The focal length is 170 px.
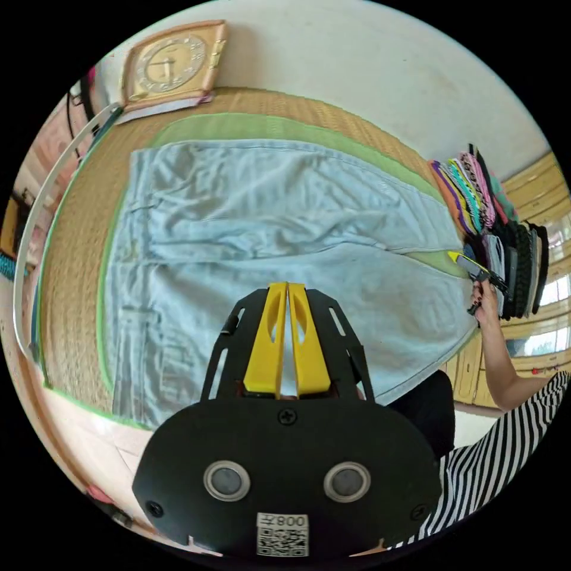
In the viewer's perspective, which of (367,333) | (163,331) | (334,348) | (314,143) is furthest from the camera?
(314,143)

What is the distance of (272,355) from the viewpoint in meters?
0.073

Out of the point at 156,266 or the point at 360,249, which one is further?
the point at 360,249

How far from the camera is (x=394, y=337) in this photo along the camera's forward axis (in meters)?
0.272

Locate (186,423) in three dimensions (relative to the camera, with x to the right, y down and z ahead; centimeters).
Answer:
(-3.5, 4.6, 4.1)

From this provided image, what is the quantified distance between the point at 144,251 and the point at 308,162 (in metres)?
0.346

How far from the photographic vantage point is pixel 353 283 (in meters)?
0.254

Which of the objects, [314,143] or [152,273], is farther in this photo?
[314,143]

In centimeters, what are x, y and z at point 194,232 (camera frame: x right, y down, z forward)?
(-13.0, -8.1, 20.4)

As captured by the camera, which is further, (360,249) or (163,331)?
(360,249)

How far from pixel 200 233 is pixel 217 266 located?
55 millimetres

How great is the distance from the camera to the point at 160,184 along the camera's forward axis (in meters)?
0.192

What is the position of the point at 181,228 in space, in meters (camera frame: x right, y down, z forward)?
(-0.151, -0.088, 0.199)

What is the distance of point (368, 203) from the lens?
0.321m

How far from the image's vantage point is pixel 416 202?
1.347 ft

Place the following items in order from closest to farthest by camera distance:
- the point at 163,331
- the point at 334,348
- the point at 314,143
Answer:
1. the point at 334,348
2. the point at 163,331
3. the point at 314,143

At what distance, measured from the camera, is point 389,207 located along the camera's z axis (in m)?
0.346

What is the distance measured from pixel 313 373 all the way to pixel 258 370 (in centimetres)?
2.3

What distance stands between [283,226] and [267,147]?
0.197m

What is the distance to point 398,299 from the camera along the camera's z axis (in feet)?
0.960

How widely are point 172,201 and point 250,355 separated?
26.0 cm

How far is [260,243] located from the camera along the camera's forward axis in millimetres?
228
